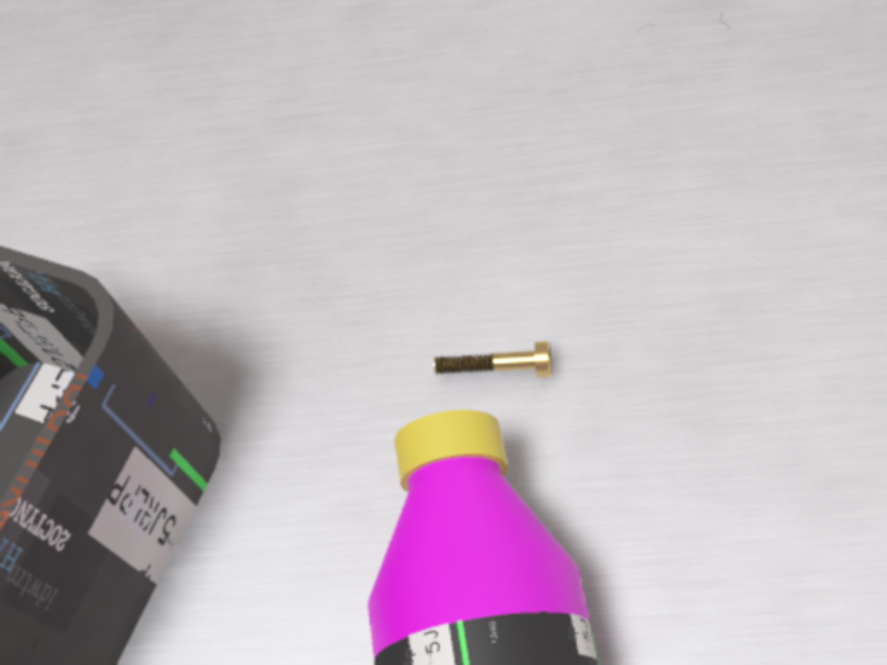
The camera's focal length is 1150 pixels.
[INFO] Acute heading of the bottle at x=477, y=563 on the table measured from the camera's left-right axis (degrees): 81
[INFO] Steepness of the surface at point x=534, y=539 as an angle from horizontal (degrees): 54
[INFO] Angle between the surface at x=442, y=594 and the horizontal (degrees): 11
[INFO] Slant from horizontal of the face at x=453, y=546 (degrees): 27
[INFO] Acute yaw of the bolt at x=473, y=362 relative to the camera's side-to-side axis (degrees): 0
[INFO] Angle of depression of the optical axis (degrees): 61
